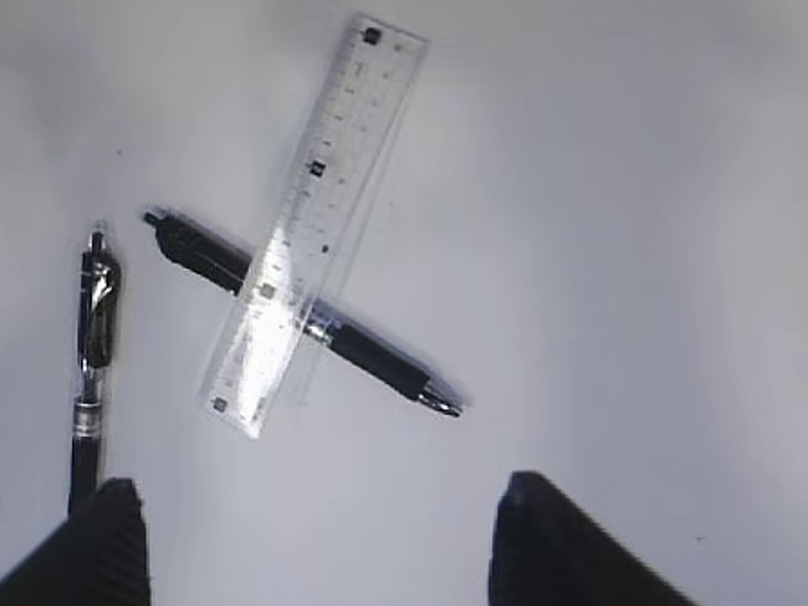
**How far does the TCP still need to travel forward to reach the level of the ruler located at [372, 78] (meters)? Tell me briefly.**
Estimated 0.220 m.

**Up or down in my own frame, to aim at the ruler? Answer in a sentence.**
Go up.

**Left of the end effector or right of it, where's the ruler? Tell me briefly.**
Right, as far as I can tell.

